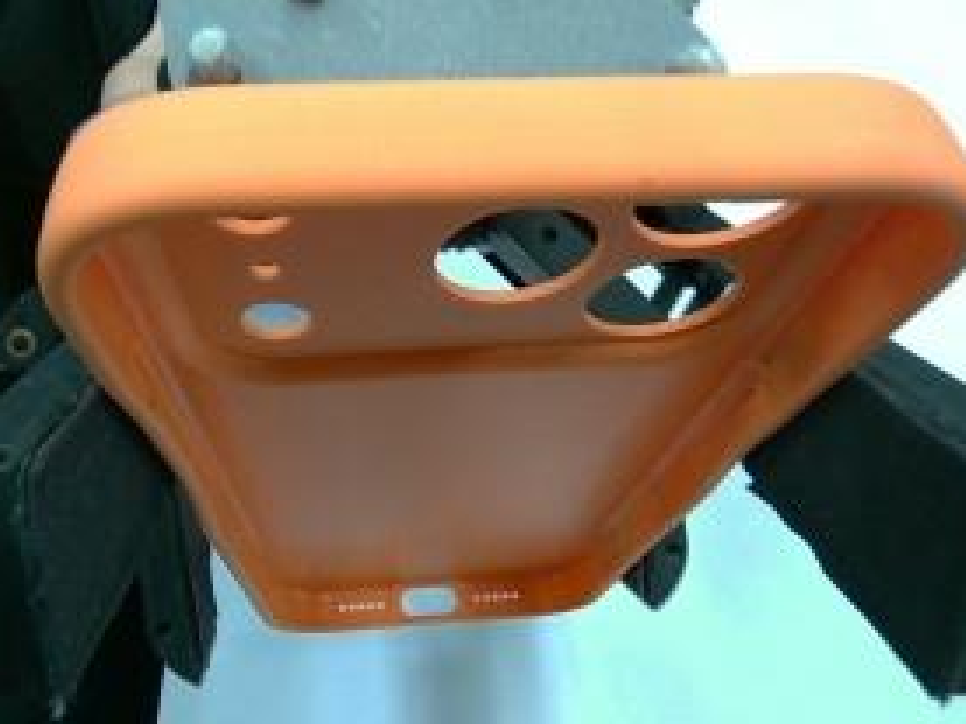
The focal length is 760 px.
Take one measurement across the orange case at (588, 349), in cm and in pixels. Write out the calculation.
True size ≈ 6.8 cm
Opposite edges: (88, 361), (875, 343)
Size in pixels = √((875 - 88)² + (361 - 343)²) = 787 px
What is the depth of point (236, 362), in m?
0.075
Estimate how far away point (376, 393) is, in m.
0.080
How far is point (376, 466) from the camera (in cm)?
9.7
